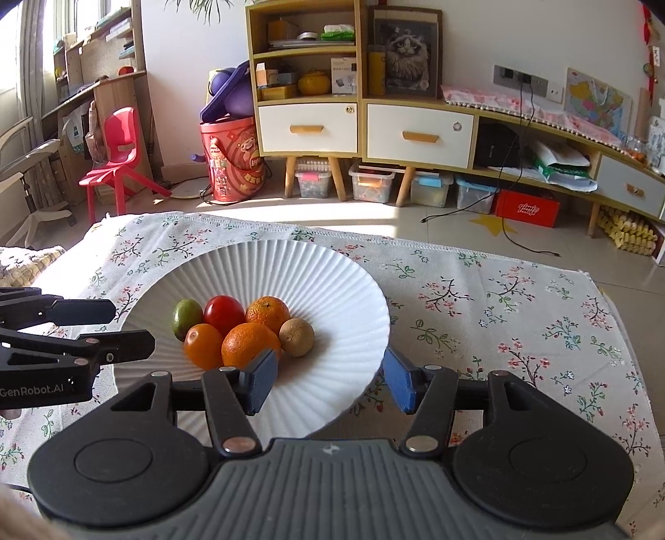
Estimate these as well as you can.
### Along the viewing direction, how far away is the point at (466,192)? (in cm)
104.4

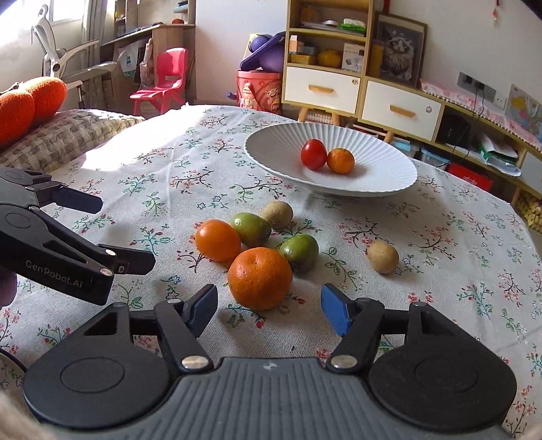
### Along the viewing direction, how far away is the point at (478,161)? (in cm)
86.1

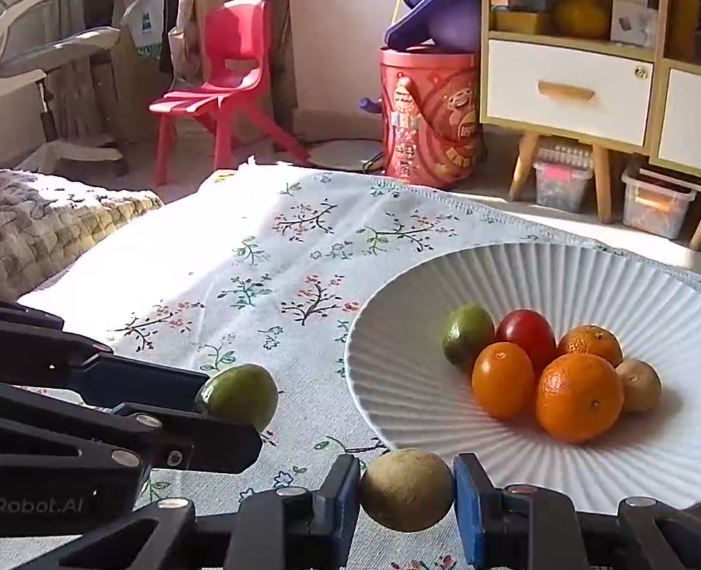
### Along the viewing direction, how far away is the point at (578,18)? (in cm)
102.6

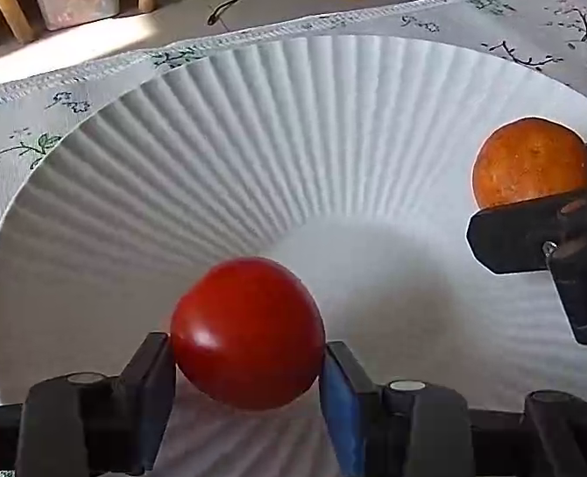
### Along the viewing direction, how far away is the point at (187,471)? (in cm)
14.1

